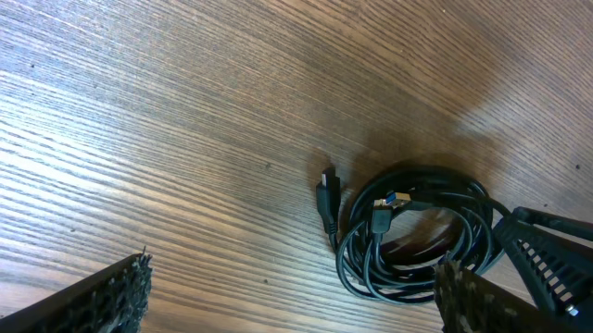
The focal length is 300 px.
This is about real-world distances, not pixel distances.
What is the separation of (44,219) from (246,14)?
0.185m

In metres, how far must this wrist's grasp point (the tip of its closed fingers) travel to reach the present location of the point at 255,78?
0.123

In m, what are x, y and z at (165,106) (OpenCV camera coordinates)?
(-0.078, -0.036, 0.177)

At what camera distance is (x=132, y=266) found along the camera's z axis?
8.6cm

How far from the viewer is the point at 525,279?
0.209m

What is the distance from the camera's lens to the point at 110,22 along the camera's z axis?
0.501 feet

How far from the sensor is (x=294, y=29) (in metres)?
0.170

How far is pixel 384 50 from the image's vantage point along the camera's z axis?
0.608 feet

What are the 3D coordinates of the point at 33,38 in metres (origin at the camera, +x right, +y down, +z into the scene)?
(-0.133, -0.065, 0.150)

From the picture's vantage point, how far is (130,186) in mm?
195

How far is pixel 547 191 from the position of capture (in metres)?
0.271

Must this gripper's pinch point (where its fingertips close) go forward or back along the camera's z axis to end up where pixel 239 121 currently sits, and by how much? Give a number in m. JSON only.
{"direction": "forward", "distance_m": 0.094}

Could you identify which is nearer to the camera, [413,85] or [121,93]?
[121,93]

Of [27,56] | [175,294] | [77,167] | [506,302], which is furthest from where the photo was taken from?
[175,294]

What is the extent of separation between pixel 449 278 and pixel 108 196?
201 mm

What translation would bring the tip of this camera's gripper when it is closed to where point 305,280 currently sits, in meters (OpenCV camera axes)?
(0.008, 0.067, 0.171)

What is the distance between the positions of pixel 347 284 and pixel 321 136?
0.124 meters

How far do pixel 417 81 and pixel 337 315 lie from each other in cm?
23.2

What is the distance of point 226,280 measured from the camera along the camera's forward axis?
250 mm

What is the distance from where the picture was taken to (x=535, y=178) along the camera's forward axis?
26.0 cm

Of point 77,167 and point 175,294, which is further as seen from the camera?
point 175,294

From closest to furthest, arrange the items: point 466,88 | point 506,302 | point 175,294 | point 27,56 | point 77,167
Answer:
point 506,302
point 27,56
point 77,167
point 466,88
point 175,294

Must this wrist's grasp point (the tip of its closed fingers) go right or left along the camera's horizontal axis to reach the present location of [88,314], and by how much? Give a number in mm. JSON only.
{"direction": "left", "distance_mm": 47}

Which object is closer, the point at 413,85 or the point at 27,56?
the point at 27,56

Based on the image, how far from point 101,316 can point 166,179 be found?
5.24 inches

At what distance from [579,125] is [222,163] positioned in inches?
11.18

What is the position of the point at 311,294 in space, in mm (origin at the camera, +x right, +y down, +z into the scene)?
(13, 117, 276)
